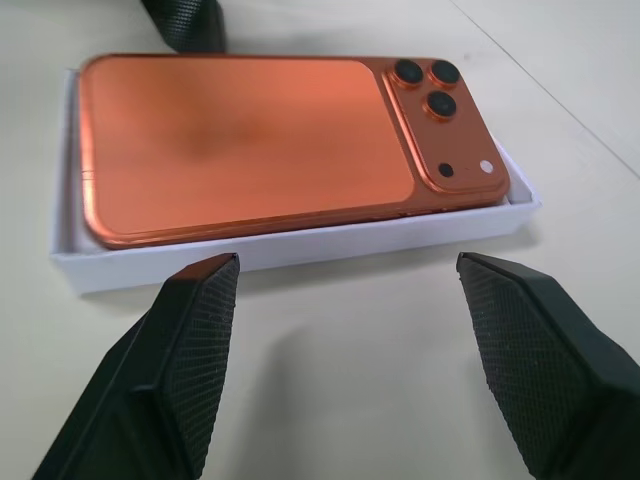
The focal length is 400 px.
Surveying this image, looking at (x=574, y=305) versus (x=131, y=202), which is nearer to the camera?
(x=574, y=305)

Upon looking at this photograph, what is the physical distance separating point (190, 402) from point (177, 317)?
0.047 ft

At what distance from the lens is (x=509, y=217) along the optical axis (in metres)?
0.164

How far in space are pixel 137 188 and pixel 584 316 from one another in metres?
0.117

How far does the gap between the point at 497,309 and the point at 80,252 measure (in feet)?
0.396

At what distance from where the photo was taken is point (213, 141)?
0.434 feet

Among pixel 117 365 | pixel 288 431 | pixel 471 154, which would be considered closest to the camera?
pixel 117 365

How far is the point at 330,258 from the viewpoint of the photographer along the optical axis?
0.495 feet

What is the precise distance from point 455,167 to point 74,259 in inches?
5.31

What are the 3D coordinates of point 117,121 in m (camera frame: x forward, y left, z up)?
(0.129, 0.065, 0.039)

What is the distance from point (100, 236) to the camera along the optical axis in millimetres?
112

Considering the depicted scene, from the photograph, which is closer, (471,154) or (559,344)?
(559,344)

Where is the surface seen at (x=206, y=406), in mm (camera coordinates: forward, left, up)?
(73, 20, -31)

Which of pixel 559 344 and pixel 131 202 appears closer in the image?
pixel 559 344

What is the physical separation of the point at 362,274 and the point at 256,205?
5.4 centimetres

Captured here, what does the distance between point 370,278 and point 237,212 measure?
0.060m

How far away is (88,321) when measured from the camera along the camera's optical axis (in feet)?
0.409

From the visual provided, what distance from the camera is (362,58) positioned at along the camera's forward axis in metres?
0.175

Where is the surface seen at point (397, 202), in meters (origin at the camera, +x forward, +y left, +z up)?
(0.141, -0.029, 0.013)

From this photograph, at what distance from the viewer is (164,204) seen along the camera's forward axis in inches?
4.69

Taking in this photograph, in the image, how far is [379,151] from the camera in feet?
0.495

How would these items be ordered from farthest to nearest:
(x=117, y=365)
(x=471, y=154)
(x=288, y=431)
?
(x=471, y=154)
(x=288, y=431)
(x=117, y=365)

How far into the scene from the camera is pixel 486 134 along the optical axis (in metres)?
0.169
